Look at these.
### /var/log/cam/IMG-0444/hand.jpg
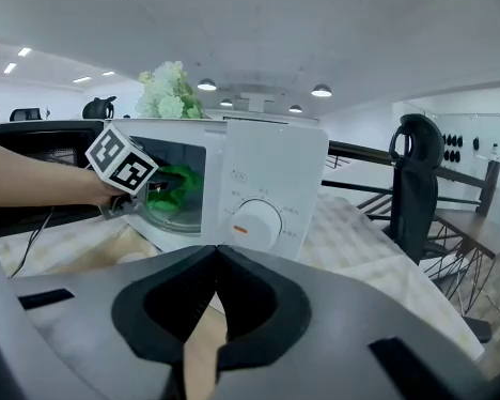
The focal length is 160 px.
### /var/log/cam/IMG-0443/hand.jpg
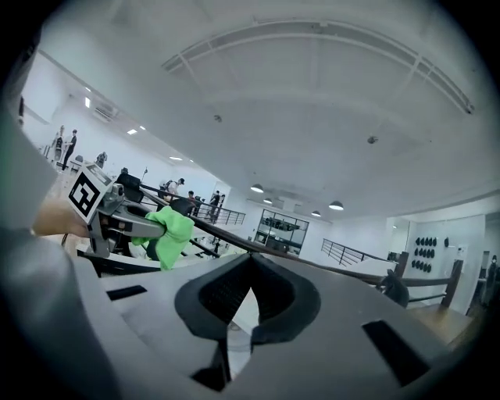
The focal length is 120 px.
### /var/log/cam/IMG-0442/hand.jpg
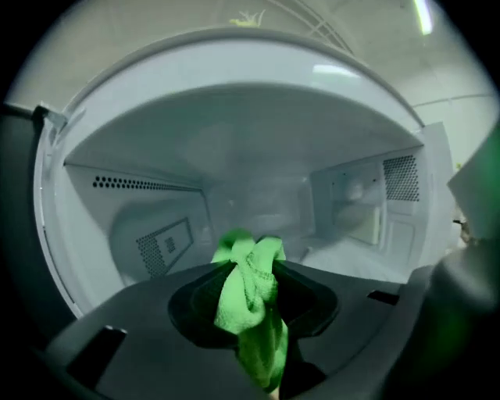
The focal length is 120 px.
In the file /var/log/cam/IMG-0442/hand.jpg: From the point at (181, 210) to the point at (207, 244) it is 0.106 metres.
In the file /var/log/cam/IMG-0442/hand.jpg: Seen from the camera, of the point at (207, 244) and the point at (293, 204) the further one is the point at (293, 204).
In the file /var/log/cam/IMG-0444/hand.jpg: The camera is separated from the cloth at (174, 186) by 0.318 metres.
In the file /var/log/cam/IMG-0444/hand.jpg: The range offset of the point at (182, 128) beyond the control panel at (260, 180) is 0.049 metres.
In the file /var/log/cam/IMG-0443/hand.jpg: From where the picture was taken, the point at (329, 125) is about 2.161 metres away.
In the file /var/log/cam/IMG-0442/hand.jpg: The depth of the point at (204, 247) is 0.237 metres.
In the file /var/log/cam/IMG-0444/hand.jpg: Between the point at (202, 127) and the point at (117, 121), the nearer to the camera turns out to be the point at (202, 127).
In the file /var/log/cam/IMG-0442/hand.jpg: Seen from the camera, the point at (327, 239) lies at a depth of 0.247 metres.
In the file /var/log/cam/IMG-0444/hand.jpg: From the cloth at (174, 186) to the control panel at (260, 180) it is 0.255 metres.
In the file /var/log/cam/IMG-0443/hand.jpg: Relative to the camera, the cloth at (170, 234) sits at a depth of 0.189 metres.
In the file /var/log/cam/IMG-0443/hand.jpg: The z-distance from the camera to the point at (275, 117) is 2.429 metres.
